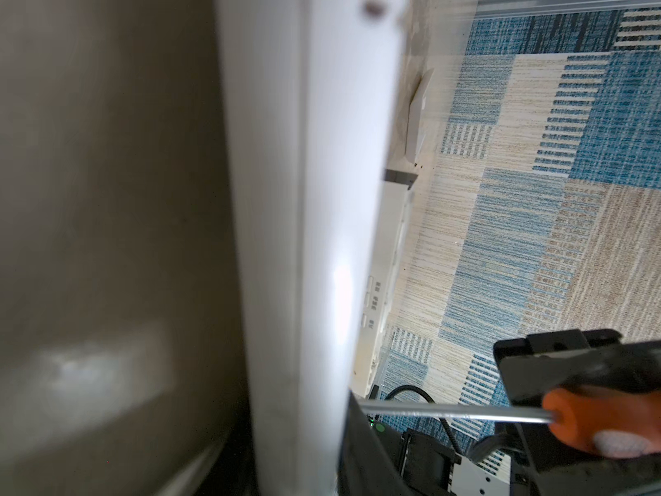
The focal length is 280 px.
the spot at (x=22, y=247) z-depth:
2.8 centimetres
3D distance between the spot at (x=602, y=137) and the spot at (x=13, y=437):
81.3 centimetres
farther object (the spot at (x=13, y=437) | the spot at (x=473, y=375)):
the spot at (x=473, y=375)
real distance the spot at (x=586, y=140) to the spot at (x=473, y=375):
52.8 centimetres
the spot at (x=446, y=154) depth from viewpoint:
67.9 centimetres
distance camera to the spot at (x=602, y=137):
58.4 centimetres
camera range to the spot at (x=609, y=137):
58.0 centimetres
